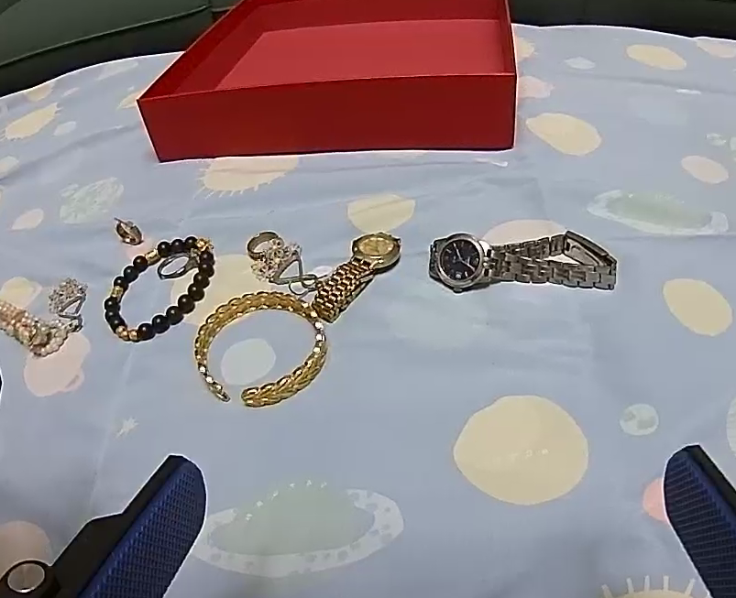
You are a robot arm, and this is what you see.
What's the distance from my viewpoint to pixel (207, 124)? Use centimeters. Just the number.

34.1

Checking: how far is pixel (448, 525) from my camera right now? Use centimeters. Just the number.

17.6

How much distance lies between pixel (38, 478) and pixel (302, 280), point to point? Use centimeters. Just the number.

15.6

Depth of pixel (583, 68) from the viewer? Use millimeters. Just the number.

391

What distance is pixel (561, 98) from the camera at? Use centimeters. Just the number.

36.0

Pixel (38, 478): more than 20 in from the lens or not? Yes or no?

no

